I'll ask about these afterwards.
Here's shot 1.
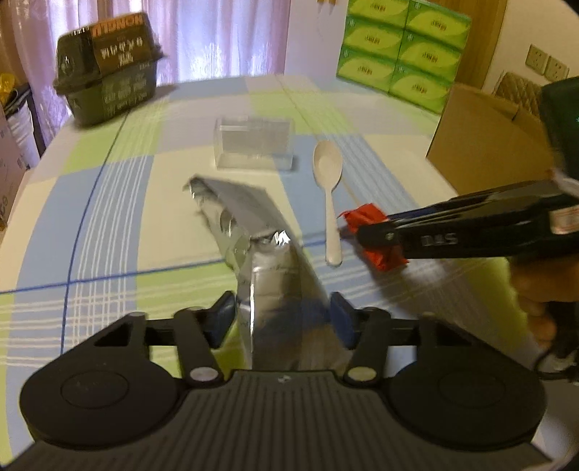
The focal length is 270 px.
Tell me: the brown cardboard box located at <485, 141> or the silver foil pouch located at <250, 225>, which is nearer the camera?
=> silver foil pouch
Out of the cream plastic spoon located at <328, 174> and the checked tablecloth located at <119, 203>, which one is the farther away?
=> cream plastic spoon
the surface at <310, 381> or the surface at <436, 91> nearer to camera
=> surface at <310, 381>
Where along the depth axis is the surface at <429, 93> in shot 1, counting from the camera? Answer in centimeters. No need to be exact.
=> 45
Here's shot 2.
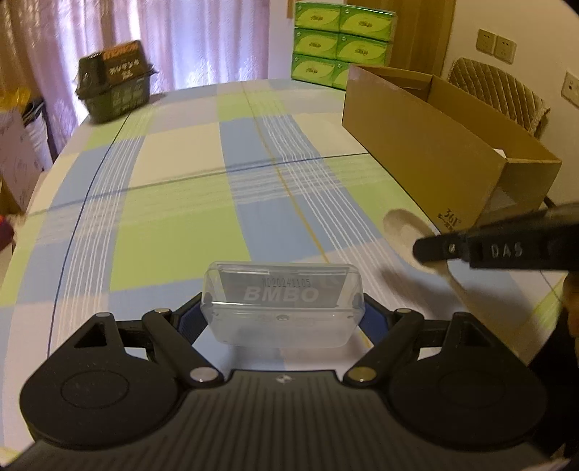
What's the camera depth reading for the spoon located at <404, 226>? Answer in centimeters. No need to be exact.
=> 19
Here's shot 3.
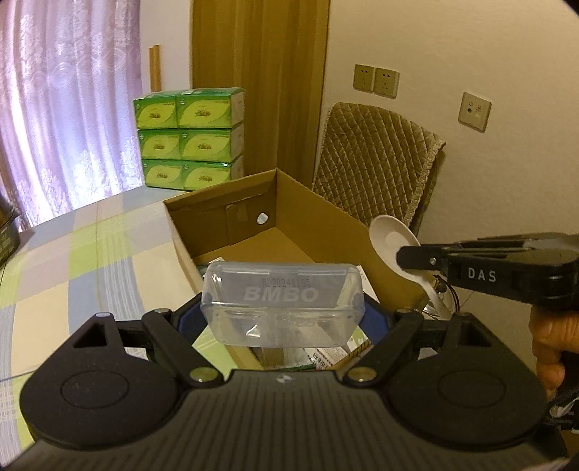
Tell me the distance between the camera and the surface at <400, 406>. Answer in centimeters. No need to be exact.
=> 5
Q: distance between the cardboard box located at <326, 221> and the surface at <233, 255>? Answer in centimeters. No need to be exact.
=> 17
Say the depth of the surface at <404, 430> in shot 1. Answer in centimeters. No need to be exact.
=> 4
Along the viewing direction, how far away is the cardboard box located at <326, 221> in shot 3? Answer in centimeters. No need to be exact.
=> 40
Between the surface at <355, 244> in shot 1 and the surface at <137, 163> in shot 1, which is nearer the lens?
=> surface at <355, 244> in shot 1
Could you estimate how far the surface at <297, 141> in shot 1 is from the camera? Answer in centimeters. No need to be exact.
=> 33
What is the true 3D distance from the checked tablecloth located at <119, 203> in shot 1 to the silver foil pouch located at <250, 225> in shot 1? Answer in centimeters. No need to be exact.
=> 17
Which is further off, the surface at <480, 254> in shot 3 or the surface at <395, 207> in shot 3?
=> surface at <395, 207> in shot 3
